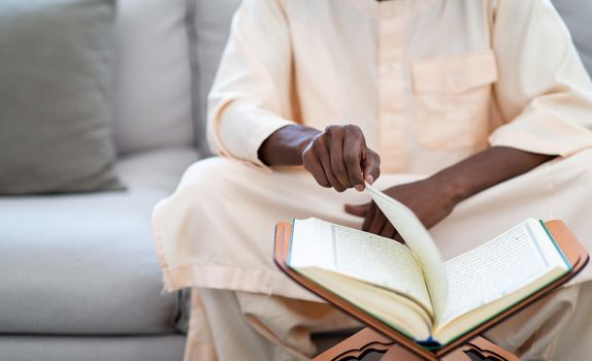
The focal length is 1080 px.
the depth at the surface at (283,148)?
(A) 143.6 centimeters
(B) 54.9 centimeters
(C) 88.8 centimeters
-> (A) 143.6 centimeters
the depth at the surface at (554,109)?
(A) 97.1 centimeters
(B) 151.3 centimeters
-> (B) 151.3 centimeters
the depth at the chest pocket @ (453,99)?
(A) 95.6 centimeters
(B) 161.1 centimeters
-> (B) 161.1 centimeters
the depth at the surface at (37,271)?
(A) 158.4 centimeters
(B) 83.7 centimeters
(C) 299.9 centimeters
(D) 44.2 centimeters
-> (A) 158.4 centimeters
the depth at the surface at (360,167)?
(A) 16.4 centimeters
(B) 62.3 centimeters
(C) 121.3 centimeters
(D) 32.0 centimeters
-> (C) 121.3 centimeters
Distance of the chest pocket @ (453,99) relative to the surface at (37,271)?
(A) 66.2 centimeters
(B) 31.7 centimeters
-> (A) 66.2 centimeters
